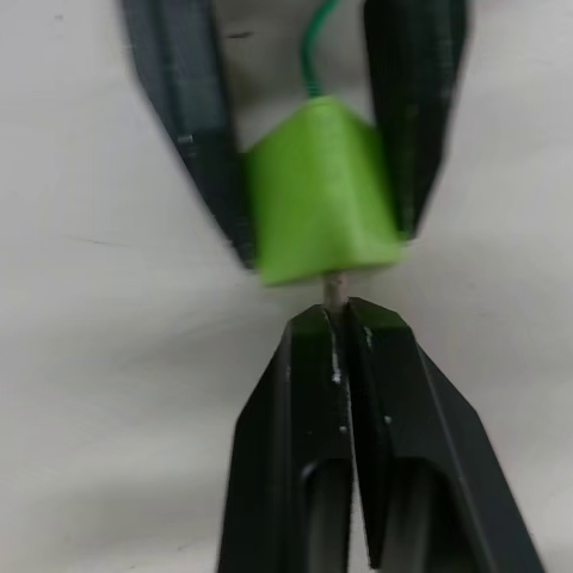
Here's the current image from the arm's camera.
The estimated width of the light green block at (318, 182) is 0.025 m.
